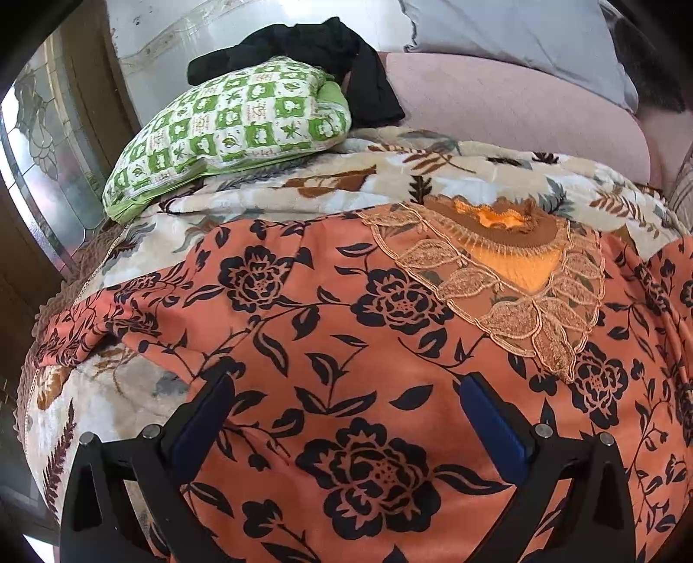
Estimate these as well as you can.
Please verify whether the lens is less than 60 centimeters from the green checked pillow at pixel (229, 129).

yes

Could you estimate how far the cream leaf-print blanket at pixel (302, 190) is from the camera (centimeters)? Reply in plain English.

From the viewpoint of this photo, the cream leaf-print blanket at pixel (302, 190) is 29.6 centimeters away.

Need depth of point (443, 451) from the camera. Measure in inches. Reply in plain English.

The camera sees point (443, 451) at a depth of 4.7 inches.

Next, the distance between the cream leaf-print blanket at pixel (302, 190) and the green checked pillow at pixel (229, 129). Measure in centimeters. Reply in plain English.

Going straight from the cream leaf-print blanket at pixel (302, 190) to the green checked pillow at pixel (229, 129) covers 17.2 centimeters.

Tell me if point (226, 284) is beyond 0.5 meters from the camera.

no

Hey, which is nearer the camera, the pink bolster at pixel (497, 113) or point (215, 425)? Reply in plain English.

Of the pink bolster at pixel (497, 113) and point (215, 425), the shallower in depth is point (215, 425).

